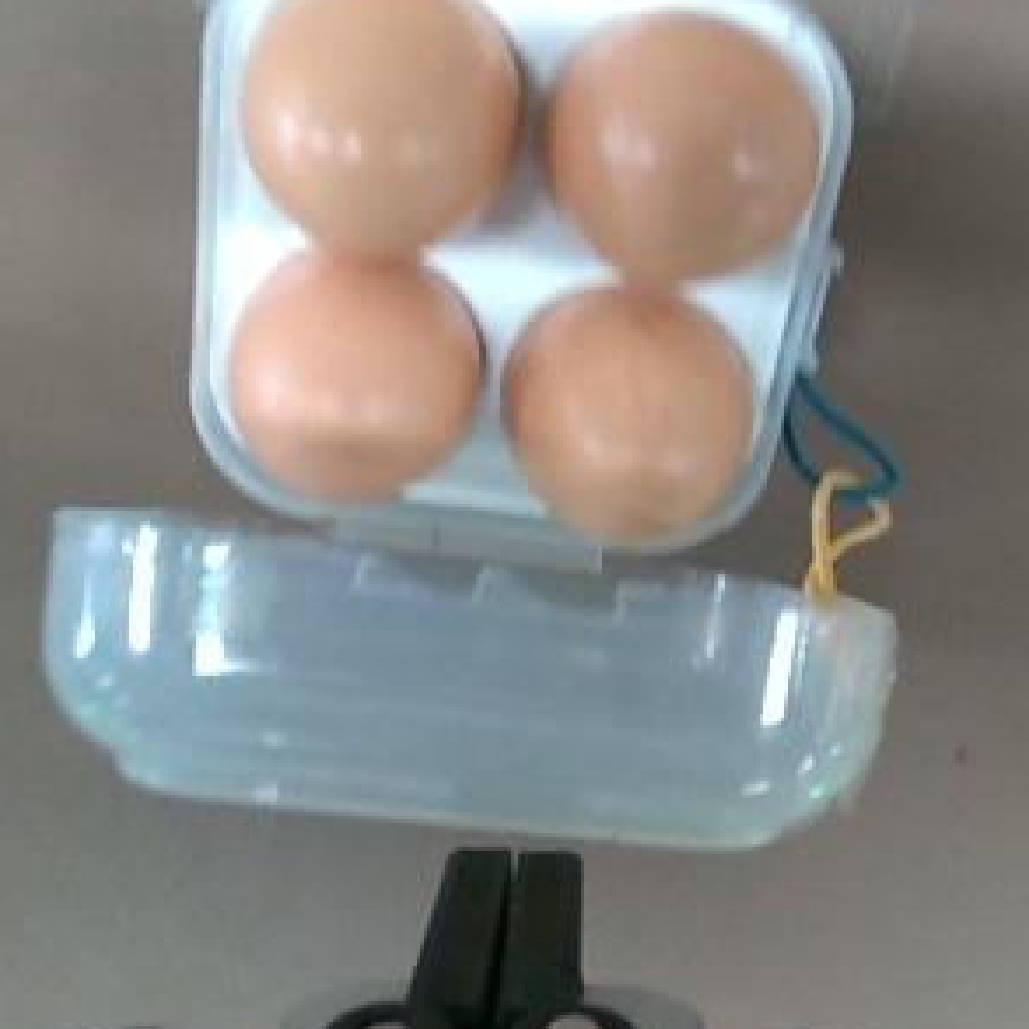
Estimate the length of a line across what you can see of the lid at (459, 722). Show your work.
Actual size ~ 4.5 cm
Edges: (448, 825), (477, 564)
Size in pixels = sqrt((477 - 448)**2 + (825 - 564)**2) = 263 px
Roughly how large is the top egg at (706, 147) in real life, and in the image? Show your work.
Actual size ~ 4.2 cm
Edges: (544, 147), (817, 147)
Size in pixels = 817 - 544 = 273 px
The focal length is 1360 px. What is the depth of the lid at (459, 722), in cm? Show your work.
Depth = focal length * actual size / size in pixels = 1360 * 4.5 / 263 = 23.3 cm
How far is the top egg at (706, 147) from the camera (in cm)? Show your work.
Depth = focal length * actual size / size in pixels = 1360 * 4.2 / 273 = 20.9 cm
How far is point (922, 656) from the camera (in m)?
0.30
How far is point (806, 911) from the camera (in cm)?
33.8
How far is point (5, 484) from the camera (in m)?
0.27
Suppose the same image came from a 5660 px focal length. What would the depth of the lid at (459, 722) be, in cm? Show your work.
Depth = focal length * actual size / size in pixels = 5660 * 4.5 / 263 = 96.8 cm
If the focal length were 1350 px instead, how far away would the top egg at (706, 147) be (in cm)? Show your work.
Depth = focal length * actual size / size in pixels = 1350 * 4.2 / 273 = 20.8 cm
